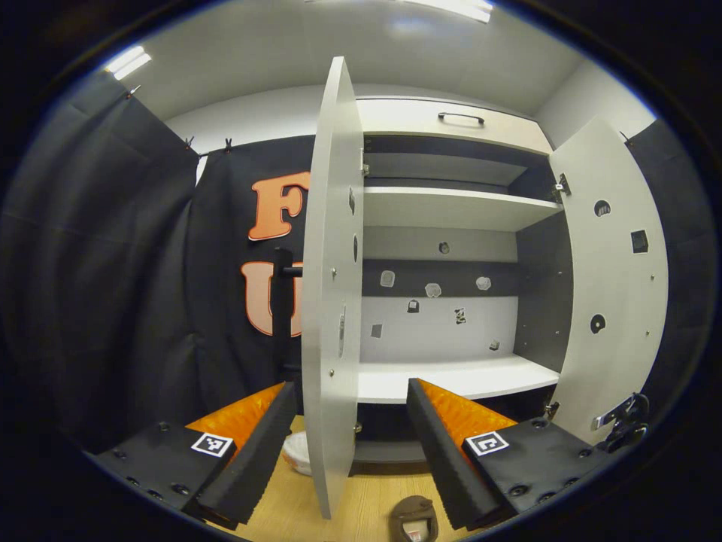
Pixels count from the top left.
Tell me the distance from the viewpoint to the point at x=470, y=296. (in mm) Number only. 698
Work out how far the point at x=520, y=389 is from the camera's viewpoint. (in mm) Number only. 381
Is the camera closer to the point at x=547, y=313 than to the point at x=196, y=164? yes
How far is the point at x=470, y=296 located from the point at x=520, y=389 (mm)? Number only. 375
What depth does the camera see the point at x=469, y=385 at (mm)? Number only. 441
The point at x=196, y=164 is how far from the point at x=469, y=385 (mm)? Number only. 1627
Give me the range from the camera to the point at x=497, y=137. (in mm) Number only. 461
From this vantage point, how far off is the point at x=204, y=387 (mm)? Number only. 832
